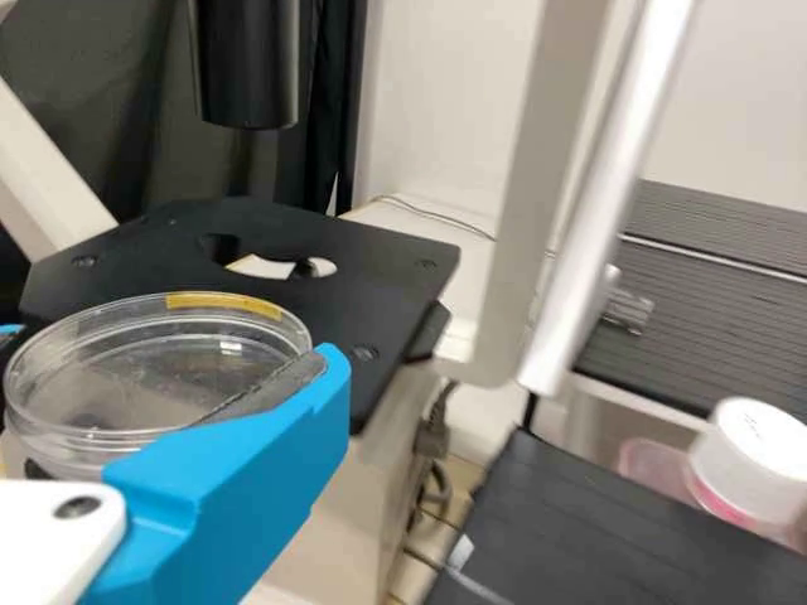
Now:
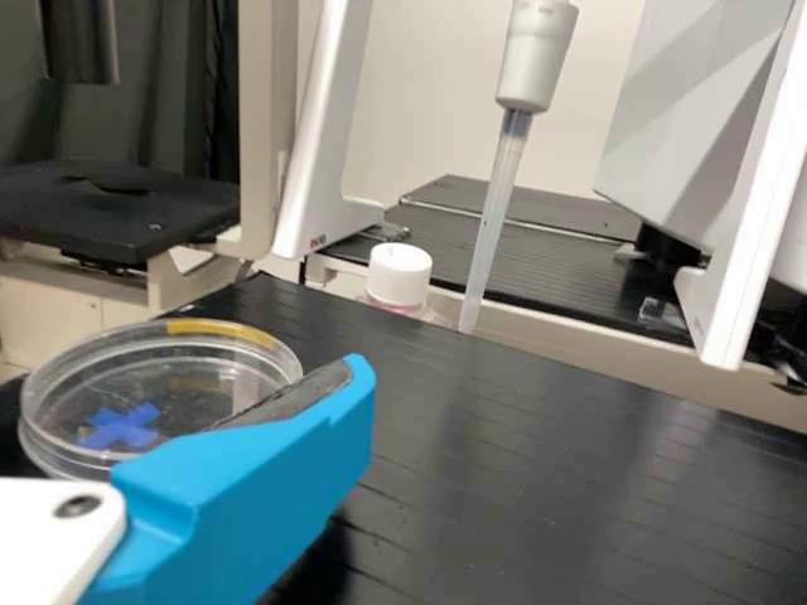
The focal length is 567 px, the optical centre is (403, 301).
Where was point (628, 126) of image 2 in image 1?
out of view
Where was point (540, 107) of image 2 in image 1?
out of view
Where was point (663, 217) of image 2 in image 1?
out of view
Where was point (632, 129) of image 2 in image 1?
out of view
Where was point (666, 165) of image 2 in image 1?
out of view
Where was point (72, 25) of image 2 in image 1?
[249, 52]
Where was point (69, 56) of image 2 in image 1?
[240, 94]
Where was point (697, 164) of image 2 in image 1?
out of view
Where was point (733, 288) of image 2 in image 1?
out of view
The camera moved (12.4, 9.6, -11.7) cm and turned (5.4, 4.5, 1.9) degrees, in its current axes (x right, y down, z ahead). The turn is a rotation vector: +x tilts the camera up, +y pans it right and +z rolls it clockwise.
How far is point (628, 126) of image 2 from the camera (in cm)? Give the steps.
Match in image 1: out of view, so can't triangulate
Depth ≈ 58.0 cm
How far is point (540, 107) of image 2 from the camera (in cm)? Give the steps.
Match in image 1: out of view, so can't triangulate
Depth ≈ 34.7 cm
